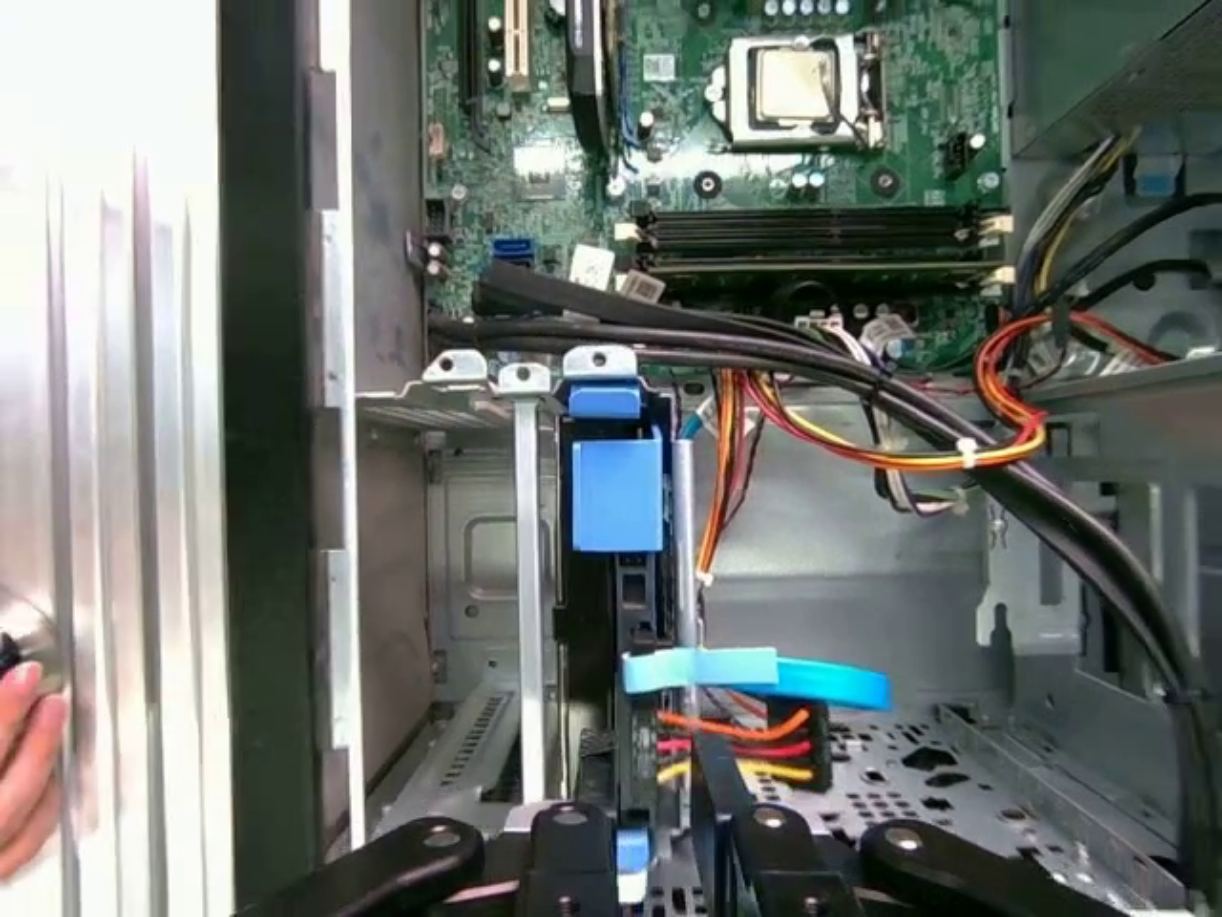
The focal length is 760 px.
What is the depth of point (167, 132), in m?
0.339
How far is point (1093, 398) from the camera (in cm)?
26.0
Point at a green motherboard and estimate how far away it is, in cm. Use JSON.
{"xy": [510, 172], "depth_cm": 31.8}
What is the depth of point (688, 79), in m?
0.317
